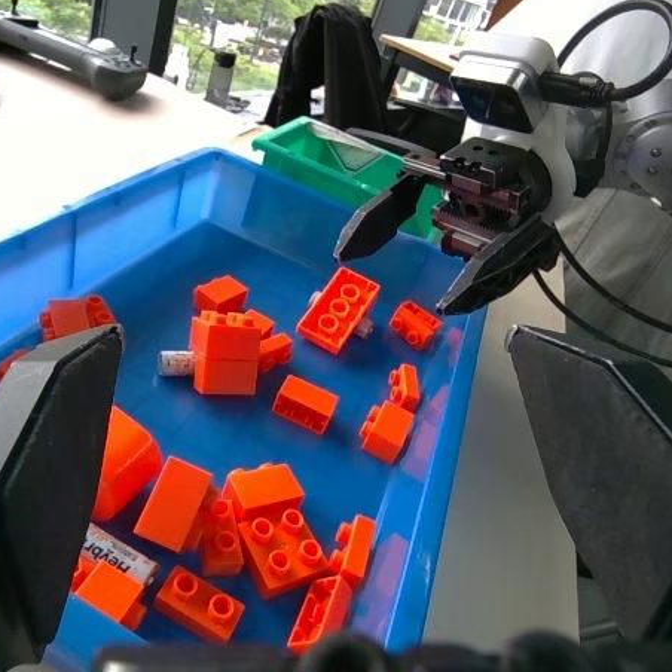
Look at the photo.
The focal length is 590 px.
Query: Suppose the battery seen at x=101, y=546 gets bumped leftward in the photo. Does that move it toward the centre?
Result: no
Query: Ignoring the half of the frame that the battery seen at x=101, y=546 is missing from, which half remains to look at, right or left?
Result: left
